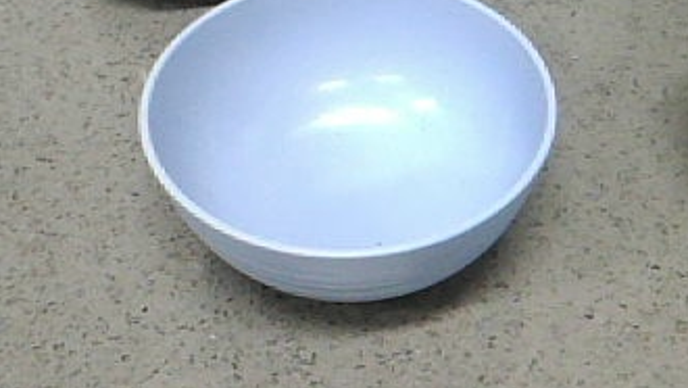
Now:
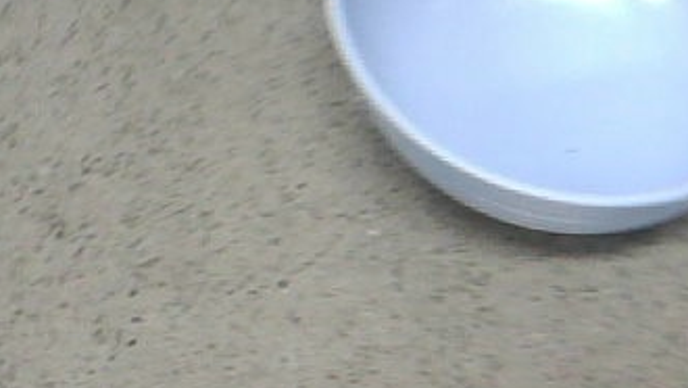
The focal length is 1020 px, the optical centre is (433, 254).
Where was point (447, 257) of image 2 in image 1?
[279, 346]
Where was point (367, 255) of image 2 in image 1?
[207, 355]
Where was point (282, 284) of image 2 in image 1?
out of view
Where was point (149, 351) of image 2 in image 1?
out of view
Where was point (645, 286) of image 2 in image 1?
[453, 342]
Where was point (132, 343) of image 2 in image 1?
out of view
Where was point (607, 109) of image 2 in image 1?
[404, 206]
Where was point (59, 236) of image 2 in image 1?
out of view
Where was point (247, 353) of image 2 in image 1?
out of view
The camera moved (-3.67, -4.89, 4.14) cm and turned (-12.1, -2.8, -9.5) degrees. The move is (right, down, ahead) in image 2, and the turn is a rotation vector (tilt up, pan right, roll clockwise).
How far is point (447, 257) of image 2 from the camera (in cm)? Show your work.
In image 1: (279, 346)
Lens distortion: small
Without the rotation = (279, 346) rotated by (12.1, 2.8, 9.5) degrees = (334, 108)
Parallax in y = 108 - 257 = -149 px
Pixels from centre = 108 - 254 = -146 px
Depth = (focal length * move down - pixels from centre * move ahead) / parallax = (1020 * (-4.89) - (-146) * 4.14) / (-149) = (-4987.8 - (-604.44)) / (-149) = -4383.36 / (-149) = 29.4 cm
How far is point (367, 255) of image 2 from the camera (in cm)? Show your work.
In image 1: (207, 355)
Lens distortion: small
Without the rotation = (207, 355) rotated by (12.1, 2.8, 9.5) degrees = (262, 105)
Parallax in y = 105 - 255 = -150 px
Pixels from centre = 105 - 254 = -149 px
Depth = (focal length * move down - pixels from centre * move ahead) / parallax = (1020 * (-4.89) - (-149) * 4.14) / (-150) = (-4987.8 - (-616.86)) / (-150) = -4370.94 / (-150) = 29.1 cm
